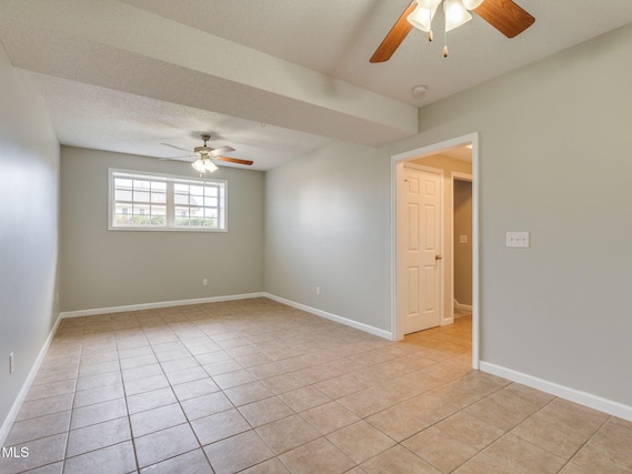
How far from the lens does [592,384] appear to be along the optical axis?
2267mm

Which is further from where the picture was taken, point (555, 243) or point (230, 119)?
point (230, 119)

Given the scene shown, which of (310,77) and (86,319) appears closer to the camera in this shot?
(310,77)

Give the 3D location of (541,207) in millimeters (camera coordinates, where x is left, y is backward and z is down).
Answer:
(-1809, -2541, -239)

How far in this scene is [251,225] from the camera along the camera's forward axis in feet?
22.1

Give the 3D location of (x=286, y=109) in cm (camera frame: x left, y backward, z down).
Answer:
(27, -290, -114)

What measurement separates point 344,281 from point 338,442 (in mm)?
2761

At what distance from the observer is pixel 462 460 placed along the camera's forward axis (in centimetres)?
174

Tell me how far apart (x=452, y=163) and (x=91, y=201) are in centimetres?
557

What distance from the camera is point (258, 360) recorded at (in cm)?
326

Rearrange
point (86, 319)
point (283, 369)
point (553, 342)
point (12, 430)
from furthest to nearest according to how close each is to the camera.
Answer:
point (86, 319) → point (283, 369) → point (553, 342) → point (12, 430)

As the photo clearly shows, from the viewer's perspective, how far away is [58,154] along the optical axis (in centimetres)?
468

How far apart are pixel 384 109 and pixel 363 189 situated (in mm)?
1210

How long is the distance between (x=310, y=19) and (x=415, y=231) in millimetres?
2770

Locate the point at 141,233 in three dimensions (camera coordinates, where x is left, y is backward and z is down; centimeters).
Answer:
(298, -563, -5)

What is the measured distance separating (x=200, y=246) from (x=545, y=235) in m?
5.42

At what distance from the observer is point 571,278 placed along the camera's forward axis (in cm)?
238

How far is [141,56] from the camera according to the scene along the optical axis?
2109 millimetres

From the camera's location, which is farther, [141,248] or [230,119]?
[141,248]

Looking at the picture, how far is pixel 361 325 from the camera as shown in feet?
14.0

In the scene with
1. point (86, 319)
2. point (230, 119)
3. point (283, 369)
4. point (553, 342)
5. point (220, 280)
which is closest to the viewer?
point (553, 342)

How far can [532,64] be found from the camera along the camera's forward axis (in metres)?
2.59

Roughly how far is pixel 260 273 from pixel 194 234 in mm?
1532
